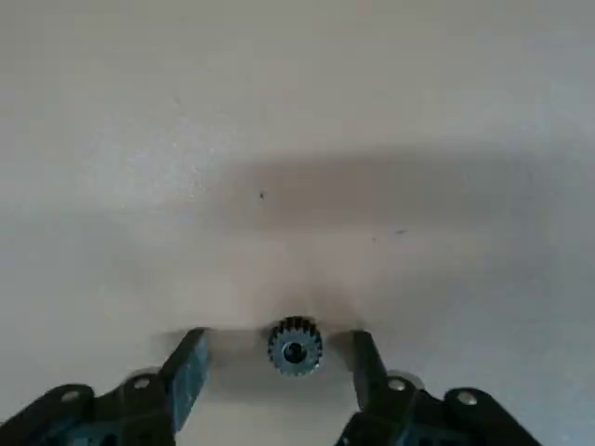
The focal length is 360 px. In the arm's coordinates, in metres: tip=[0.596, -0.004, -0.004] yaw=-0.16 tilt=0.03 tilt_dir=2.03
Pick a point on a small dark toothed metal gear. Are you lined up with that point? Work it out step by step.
Small dark toothed metal gear: at (295, 347)
Where the gripper would land: (280, 345)
Error right in the image ≈ 0.008 m
Error up in the image ≈ 0.003 m
Image right, in the arm's axes = (cos(yaw), sin(yaw)) = (cos(-0.16), sin(-0.16)) = (0.987, -0.159)
Image up, in the arm's axes = (-sin(yaw), cos(yaw)) = (0.159, 0.987)
Move = error right * image right + error up * image up = 0.008 * (0.987, -0.159) + 0.003 * (0.159, 0.987) = (0.008, 0.002) m
Goal = tip + move = (0.596, -0.004) + (0.008, 0.002) = (0.604, -0.002) m
Distance to move = sqrt(0.008^2 + 0.002^2) = 0.008 m
Lined up (within 0.02 m)? 0.008 < 0.02, so yes
